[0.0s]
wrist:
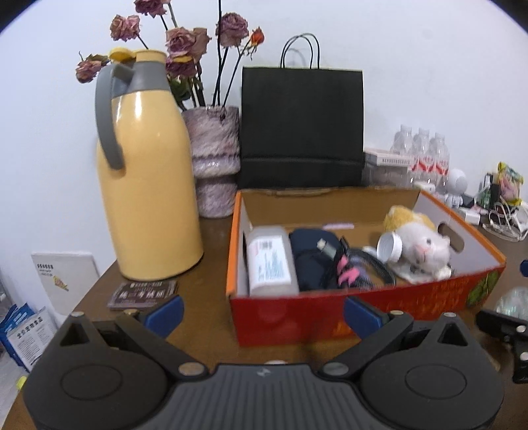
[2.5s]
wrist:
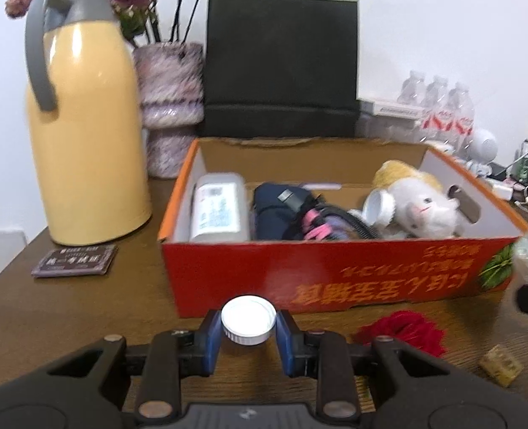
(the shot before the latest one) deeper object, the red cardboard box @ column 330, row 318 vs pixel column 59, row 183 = Pixel column 59, row 183
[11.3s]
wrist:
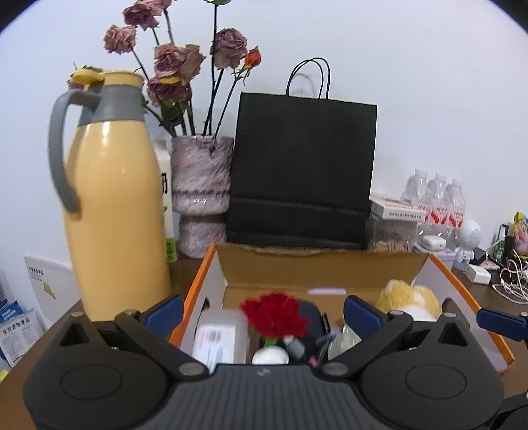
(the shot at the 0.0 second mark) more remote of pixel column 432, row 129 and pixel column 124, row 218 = Pixel column 432, row 129
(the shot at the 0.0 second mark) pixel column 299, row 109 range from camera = 44 centimeters
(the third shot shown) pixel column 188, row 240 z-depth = 48 centimeters
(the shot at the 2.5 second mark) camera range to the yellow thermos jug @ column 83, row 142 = 27 centimeters
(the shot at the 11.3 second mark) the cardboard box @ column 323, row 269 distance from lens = 33 centimeters
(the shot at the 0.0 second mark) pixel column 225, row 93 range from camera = 51 centimeters
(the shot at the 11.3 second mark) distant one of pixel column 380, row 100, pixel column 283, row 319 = Pixel column 380, row 100
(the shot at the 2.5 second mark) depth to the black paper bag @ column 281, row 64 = 47 centimeters
